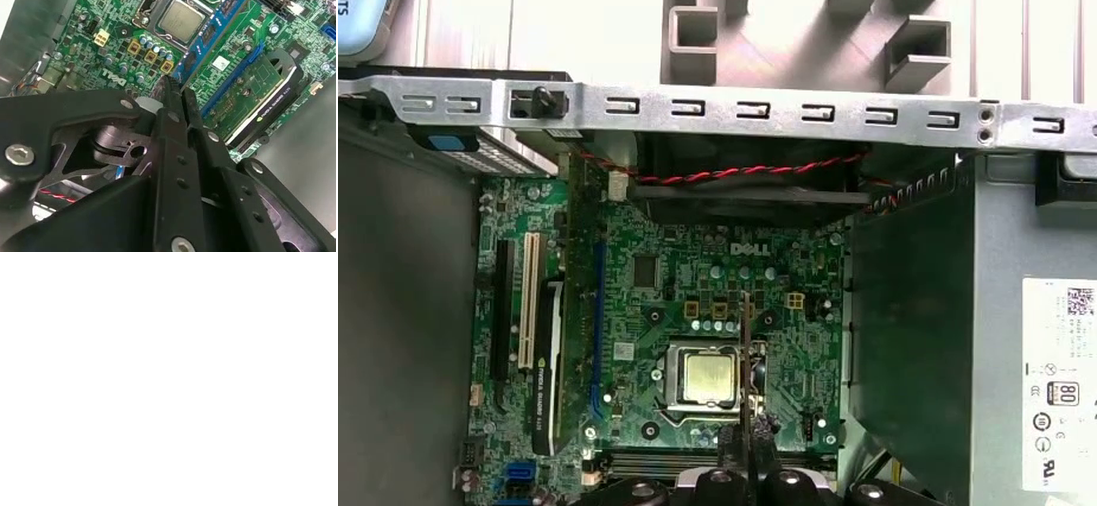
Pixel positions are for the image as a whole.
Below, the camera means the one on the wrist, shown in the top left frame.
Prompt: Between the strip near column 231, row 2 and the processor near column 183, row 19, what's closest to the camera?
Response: strip

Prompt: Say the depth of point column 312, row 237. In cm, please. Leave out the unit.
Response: 10.0

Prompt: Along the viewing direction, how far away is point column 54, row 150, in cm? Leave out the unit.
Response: 9.6

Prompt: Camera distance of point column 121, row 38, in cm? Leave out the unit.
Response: 29.3

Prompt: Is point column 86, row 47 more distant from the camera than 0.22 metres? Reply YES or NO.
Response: YES

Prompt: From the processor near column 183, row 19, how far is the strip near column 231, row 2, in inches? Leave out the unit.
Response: 4.6

